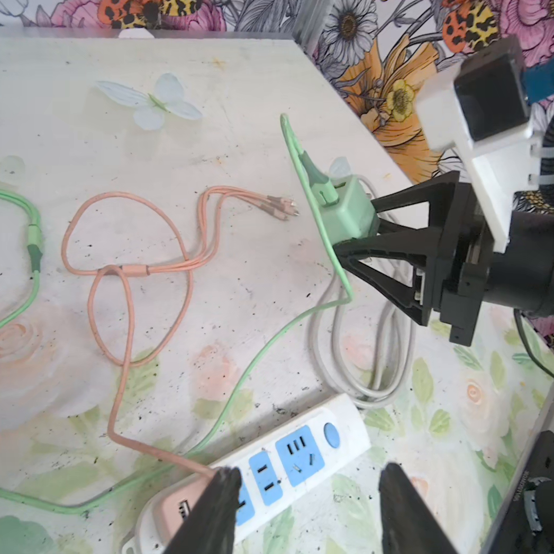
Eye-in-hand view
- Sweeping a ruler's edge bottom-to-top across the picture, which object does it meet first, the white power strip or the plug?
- the white power strip
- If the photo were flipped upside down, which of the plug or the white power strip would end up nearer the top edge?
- the white power strip
